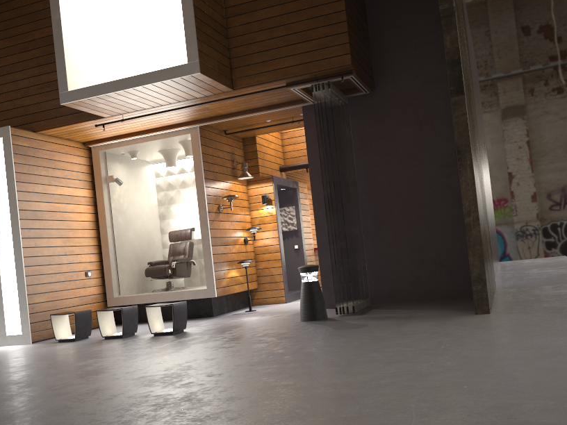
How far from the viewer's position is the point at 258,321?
27.2 ft

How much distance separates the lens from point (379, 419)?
2.88 m

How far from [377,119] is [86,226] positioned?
4952 mm

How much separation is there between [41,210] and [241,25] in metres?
3.98

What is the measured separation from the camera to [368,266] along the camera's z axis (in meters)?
8.86

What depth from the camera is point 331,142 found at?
7965mm

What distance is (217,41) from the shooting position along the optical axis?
7896mm

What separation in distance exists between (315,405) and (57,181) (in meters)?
7.41

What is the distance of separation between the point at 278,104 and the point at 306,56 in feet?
4.56

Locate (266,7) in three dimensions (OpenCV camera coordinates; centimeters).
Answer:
(-22, -262, 802)

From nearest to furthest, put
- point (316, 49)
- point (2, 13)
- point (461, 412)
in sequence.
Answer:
point (461, 412)
point (316, 49)
point (2, 13)

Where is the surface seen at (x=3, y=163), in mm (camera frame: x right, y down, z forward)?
(-3966, -689, 8803)

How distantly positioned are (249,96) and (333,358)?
15.7 ft

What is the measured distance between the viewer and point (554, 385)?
125 inches

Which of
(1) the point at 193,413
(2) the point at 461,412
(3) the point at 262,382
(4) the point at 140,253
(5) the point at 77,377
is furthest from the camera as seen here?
(4) the point at 140,253

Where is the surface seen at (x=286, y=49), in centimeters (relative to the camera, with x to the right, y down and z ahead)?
(4, -205, 790)

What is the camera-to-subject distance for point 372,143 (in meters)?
8.91

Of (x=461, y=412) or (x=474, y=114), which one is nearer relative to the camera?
(x=461, y=412)

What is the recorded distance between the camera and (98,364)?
581 centimetres

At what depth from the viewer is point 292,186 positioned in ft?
39.7

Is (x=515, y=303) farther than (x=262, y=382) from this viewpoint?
Yes

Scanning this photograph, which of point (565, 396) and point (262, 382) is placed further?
point (262, 382)

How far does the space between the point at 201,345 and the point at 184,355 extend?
63 centimetres
